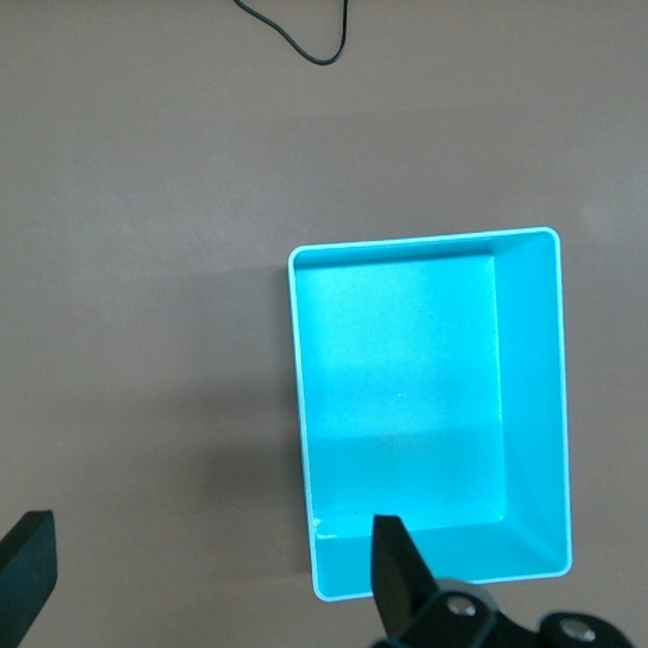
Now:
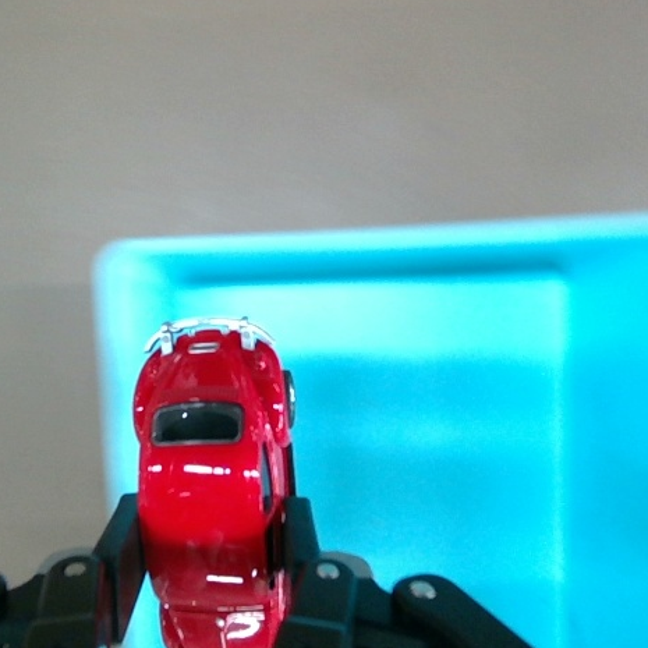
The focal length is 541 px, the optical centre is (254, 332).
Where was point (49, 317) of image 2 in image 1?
[219, 293]
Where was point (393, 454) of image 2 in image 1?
[417, 362]
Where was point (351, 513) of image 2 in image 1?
[395, 397]
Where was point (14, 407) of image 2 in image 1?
[199, 348]
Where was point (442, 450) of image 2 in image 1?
[443, 358]
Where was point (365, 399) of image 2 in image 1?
[401, 332]
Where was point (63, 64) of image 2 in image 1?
[224, 148]
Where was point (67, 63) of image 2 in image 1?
[227, 147]
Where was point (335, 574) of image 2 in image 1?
on the gripper
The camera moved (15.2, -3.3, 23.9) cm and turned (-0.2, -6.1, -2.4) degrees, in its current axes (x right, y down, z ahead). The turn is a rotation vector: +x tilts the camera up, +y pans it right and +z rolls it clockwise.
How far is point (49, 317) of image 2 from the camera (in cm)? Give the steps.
In image 1: (219, 293)
Lens distortion: small
Without the rotation = (219, 293) rotated by (0.2, 6.1, 2.4) degrees = (278, 291)
Parallax in x = 278 − 49 = 229 px
Pixels from centre = 278 − 254 = 24 px
Depth = (focal length × move right − pixels from centre × move ahead) ÷ parallax = (541 × 15.2 − 24 × 23.9) ÷ 229 = (8223.2 − 573.6) ÷ 229 = 7649.6 ÷ 229 = 33.4 cm
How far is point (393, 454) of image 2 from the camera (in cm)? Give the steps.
In image 1: (417, 362)
Lens distortion: small
Without the rotation = (417, 362) rotated by (0.2, 6.1, 2.4) degrees = (481, 370)
Parallax in x = 481 − 393 = 88 px
Pixels from centre = 481 − 254 = 227 px
Depth = (focal length × move right − pixels from centre × move ahead) ÷ parallax = (541 × 15.2 − 227 × 23.9) ÷ 88 = (8223.2 − 5425.3) ÷ 88 = 2797.9 ÷ 88 = 31.8 cm
